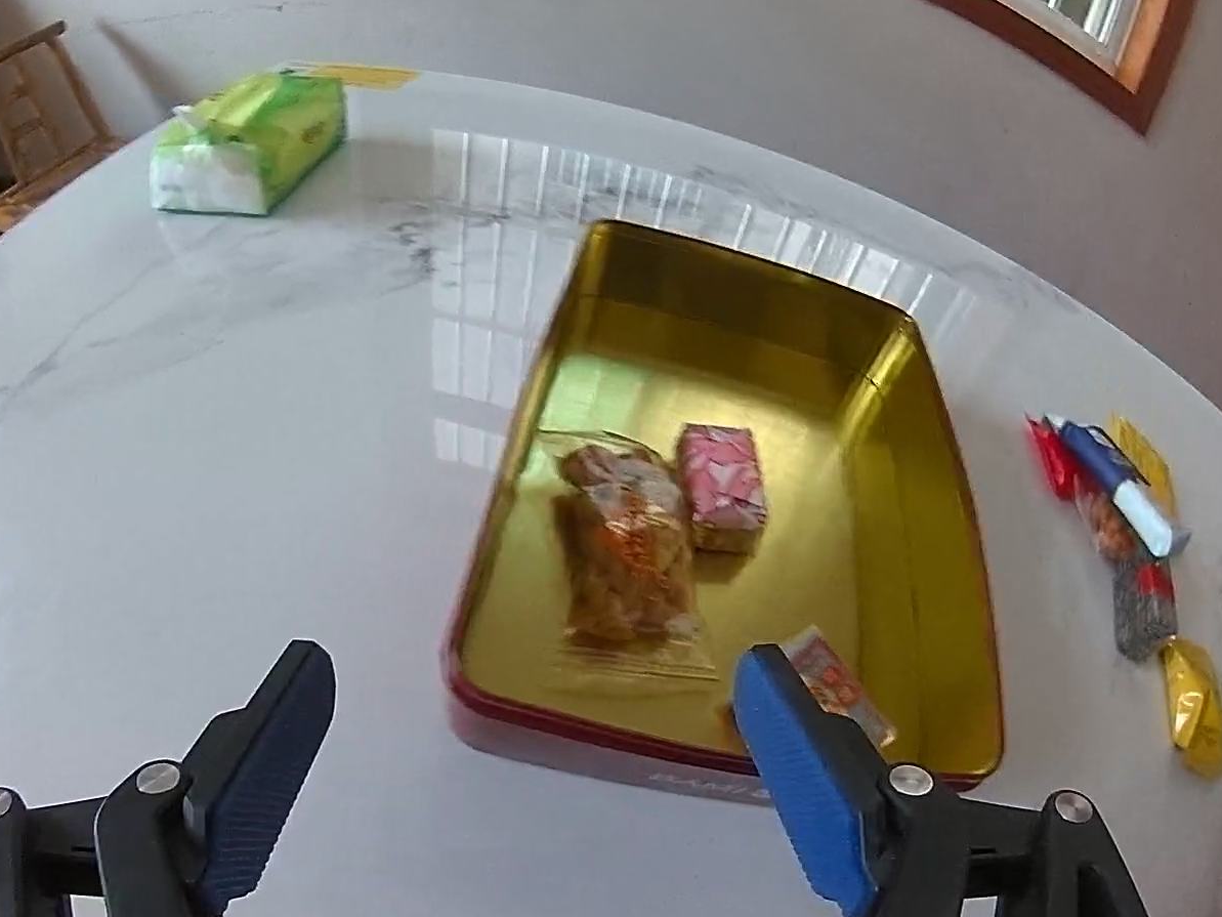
<question>If the pink packet located at 722,484 and the green tissue pack swapped places, which one would move leftward in the picture, the green tissue pack or the pink packet located at 722,484?</question>
<answer>The pink packet</answer>
<question>If a caption for this image read 'the green tissue pack is on the left, the small red-and-white packet located at 841,689 is on the right', would the caption contain an error?</question>
<answer>No</answer>
<question>One statement says the small red-and-white packet located at 841,689 is right of the image centre; another says it is left. Which should be rejected, the first or the second?</question>
<answer>The second</answer>
